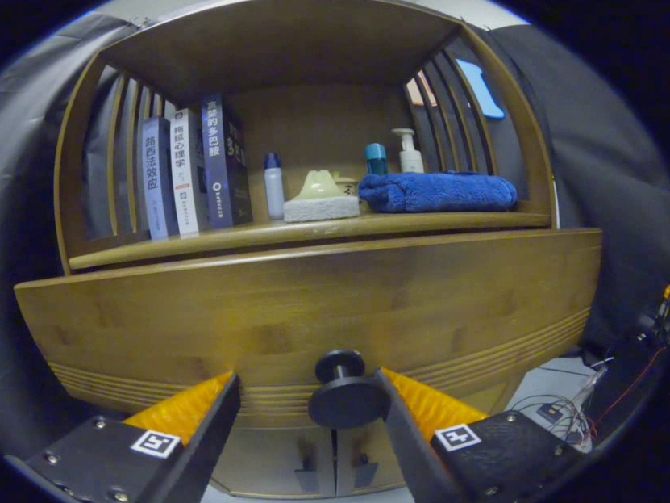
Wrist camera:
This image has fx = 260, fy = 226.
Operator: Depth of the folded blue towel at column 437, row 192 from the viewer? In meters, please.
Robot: 0.258 m.
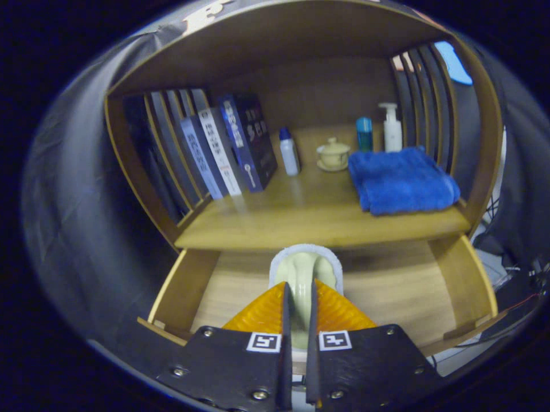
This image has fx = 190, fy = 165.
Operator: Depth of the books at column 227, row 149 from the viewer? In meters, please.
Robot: 0.392 m.
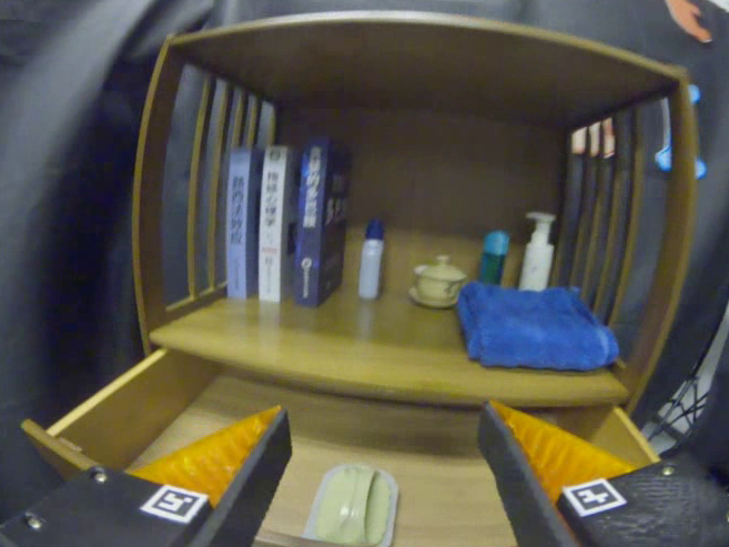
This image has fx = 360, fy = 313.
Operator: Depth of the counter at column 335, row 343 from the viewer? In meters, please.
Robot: 0.396 m.
